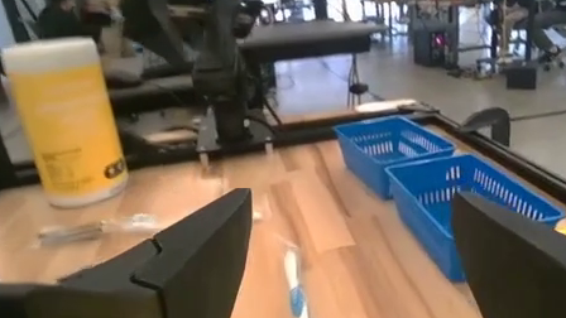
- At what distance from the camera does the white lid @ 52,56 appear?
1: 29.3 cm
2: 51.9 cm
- 2
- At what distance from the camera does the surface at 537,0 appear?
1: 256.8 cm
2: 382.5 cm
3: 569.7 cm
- 2
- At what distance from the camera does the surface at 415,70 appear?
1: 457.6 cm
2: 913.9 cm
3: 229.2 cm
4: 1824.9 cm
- 1
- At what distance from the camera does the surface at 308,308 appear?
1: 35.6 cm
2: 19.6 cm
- 1
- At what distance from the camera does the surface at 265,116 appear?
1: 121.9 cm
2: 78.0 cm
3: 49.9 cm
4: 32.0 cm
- 2
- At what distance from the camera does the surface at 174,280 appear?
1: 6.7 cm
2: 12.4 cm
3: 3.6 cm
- 1
